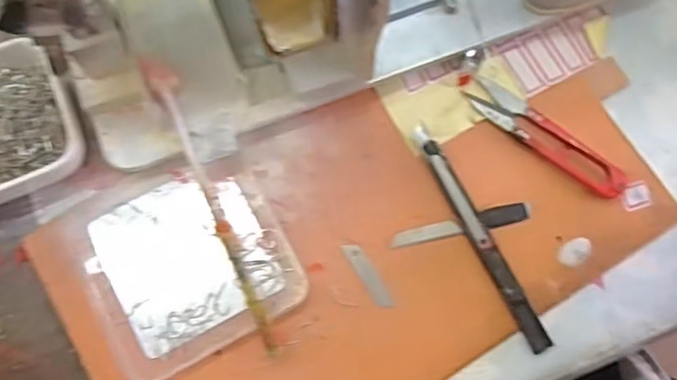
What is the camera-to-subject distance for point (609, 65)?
355mm

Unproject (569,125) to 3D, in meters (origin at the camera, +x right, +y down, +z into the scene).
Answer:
(0.132, -0.037, 0.344)

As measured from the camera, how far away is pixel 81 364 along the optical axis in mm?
321

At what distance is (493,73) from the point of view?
352mm

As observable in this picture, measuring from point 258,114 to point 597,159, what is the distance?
0.190 meters

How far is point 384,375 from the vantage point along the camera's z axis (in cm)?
31.8

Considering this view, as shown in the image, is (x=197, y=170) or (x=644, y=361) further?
(x=644, y=361)

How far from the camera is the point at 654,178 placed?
34.1 centimetres

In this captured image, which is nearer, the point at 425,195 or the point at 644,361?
the point at 425,195

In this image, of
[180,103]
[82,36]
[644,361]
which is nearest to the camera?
[82,36]

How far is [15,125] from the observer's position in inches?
13.03

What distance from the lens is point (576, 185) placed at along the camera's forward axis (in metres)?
0.339

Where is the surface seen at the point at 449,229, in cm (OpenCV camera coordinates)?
(6.2, 2.2, 33.8)

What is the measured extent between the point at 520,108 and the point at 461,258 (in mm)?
93

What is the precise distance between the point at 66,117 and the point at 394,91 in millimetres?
184

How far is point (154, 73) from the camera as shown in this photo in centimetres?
32.7

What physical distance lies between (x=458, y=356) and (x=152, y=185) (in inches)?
7.67

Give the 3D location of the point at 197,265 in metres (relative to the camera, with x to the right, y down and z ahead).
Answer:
(-0.077, 0.041, 0.330)

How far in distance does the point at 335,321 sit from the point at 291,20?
171 millimetres

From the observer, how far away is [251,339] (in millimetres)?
324

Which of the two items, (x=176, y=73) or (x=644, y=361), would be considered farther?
(x=644, y=361)

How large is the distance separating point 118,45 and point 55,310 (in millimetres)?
147

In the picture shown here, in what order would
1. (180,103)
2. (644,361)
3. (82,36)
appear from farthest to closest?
(644,361), (180,103), (82,36)
